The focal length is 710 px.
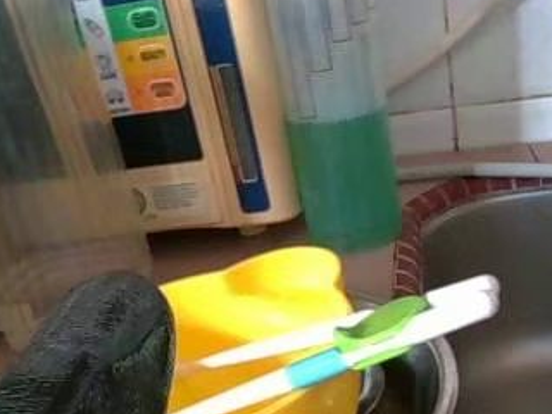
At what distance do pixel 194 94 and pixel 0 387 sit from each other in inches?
13.62

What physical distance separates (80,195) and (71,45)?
0.242ft

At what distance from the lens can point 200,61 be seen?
0.401 metres

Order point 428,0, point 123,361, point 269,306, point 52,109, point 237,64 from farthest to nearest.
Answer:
point 428,0 → point 237,64 → point 52,109 → point 269,306 → point 123,361

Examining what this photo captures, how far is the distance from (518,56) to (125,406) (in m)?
0.524

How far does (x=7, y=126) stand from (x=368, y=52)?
187 mm

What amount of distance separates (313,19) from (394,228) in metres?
0.134

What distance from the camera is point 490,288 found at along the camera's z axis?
0.169 m

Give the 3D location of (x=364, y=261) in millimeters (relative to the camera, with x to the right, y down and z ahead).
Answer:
(53, 32, 405)

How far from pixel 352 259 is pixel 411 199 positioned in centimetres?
10.5

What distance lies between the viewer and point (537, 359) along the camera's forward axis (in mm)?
506

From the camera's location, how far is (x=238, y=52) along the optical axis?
0.395 m

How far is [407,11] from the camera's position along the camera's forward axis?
546 millimetres

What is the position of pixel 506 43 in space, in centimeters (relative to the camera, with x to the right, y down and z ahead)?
(18.1, -12.8, 53.9)

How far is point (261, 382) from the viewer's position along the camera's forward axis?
0.658 feet

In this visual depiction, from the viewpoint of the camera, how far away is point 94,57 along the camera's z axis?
0.413 meters

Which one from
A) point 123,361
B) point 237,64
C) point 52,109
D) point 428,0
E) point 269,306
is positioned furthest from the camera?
point 428,0

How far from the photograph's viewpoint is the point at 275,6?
38.2cm

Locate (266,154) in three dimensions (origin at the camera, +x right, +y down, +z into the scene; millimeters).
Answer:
(-5, -30, 415)

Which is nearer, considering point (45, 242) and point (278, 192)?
point (45, 242)

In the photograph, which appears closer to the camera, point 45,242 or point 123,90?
point 45,242

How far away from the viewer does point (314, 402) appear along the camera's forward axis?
7.81 inches

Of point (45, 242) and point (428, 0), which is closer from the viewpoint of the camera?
point (45, 242)
